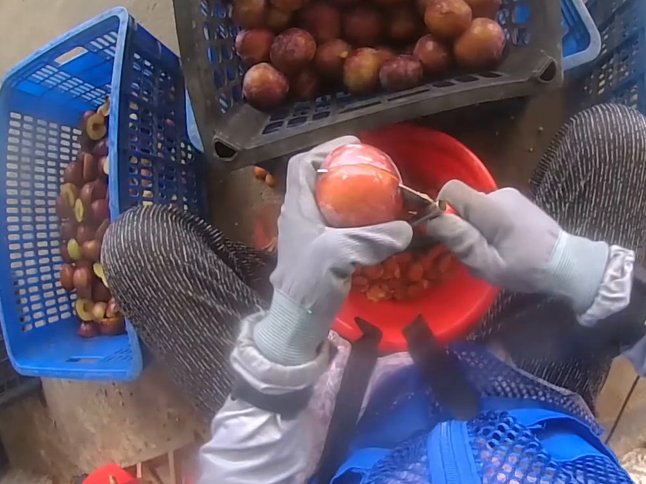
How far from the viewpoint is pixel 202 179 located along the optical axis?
769mm

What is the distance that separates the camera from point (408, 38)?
0.468 meters

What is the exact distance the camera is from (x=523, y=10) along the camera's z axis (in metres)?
0.339

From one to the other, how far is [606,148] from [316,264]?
0.256 m

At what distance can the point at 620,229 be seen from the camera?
269mm

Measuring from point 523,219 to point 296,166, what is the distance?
159mm

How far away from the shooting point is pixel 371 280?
644mm

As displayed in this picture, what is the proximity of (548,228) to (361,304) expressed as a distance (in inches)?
16.08

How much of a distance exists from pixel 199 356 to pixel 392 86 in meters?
0.341

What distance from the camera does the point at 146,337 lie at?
33.4 centimetres

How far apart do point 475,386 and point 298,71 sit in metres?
0.403

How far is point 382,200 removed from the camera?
0.794 ft

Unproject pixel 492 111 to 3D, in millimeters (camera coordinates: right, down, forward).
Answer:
(313, -257, 692)

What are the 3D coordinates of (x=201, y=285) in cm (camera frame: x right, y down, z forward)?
(-10.8, 3.6, 34.2)

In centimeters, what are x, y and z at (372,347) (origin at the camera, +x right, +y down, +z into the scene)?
(5.3, 11.9, 44.2)

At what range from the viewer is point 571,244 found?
255 mm

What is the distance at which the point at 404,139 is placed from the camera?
50.8cm
